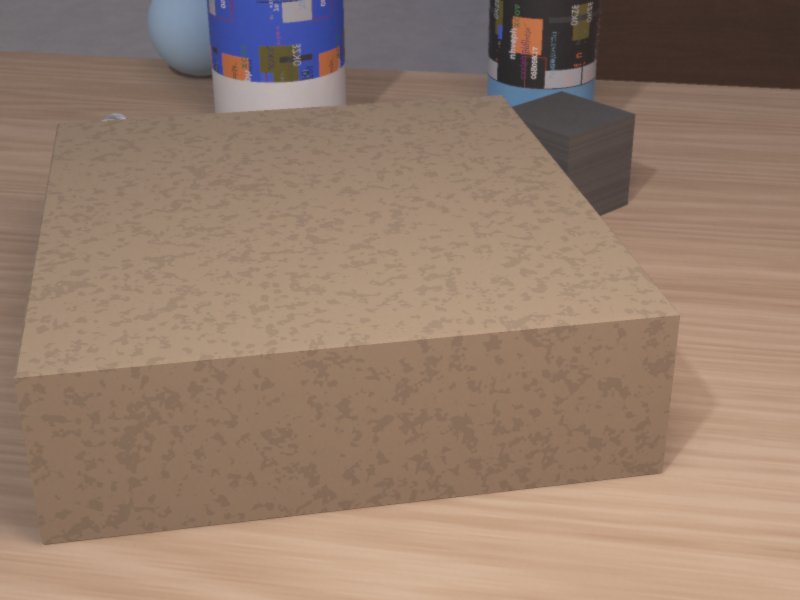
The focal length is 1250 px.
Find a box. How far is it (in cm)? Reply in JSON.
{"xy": [326, 319], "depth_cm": 39.4}
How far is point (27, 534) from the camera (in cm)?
39.9
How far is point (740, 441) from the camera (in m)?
0.44
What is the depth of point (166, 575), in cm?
38.1
